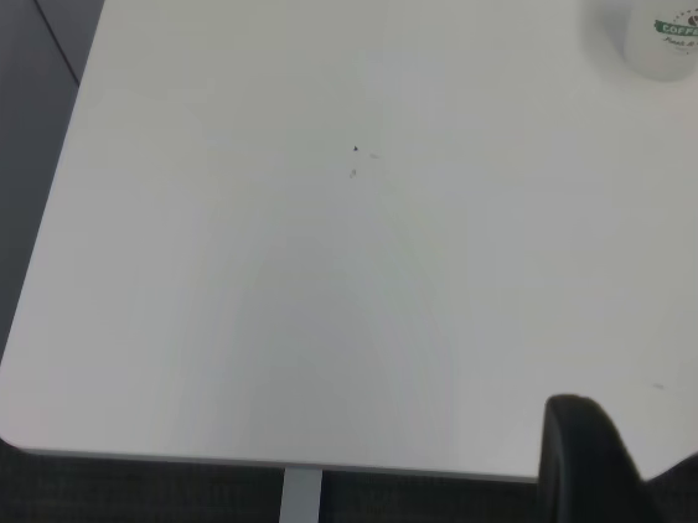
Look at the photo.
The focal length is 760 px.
what depth is the point at x=9, y=371 at
50.1cm.
Tell me the distance from the viewpoint to the point at x=330, y=501.
118.8cm.
Camera-wise, the point at x=262, y=11 or the point at x=50, y=317, which is closer?
The point at x=50, y=317.
How far does the camera sit from the point at x=206, y=503?
121.2cm.
